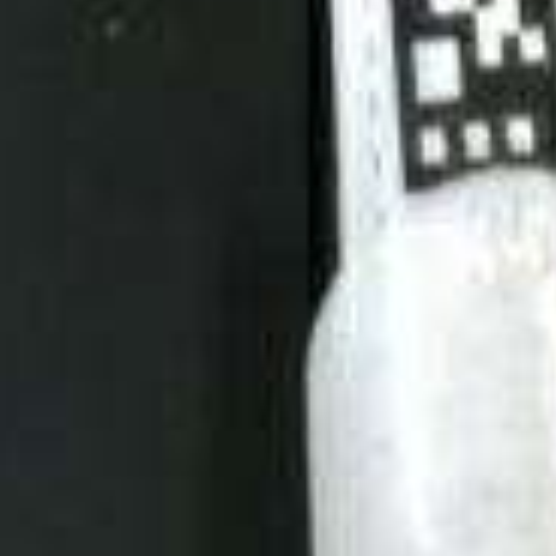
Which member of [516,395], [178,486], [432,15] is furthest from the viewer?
[178,486]

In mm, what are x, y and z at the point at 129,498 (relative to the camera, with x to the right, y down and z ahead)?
(-20, 17, 133)

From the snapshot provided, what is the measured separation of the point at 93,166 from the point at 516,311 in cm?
7.6

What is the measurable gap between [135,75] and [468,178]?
66 mm

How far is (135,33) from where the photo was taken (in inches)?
5.94

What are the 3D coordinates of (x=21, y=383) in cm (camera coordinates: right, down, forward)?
(-3.6, 0.9, 13.8)

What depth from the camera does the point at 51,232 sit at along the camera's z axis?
0.14 metres

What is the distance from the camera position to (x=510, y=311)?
3.52 inches

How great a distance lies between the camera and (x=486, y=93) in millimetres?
103

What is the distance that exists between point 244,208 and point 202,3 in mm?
21

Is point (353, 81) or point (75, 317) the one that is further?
point (75, 317)

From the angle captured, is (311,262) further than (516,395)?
Yes

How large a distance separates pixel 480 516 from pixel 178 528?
58mm

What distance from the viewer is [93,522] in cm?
13.3

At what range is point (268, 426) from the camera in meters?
0.13

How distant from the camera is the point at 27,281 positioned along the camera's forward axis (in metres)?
0.14

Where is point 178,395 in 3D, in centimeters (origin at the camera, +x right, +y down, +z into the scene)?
(-1.4, 0.9, 13.6)

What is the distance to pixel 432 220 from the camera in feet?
0.31

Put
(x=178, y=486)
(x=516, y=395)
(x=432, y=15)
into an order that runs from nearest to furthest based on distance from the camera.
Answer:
1. (x=516, y=395)
2. (x=432, y=15)
3. (x=178, y=486)

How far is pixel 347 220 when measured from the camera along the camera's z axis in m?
0.10

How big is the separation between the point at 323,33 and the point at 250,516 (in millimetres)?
44

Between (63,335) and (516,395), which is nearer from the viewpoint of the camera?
(516,395)
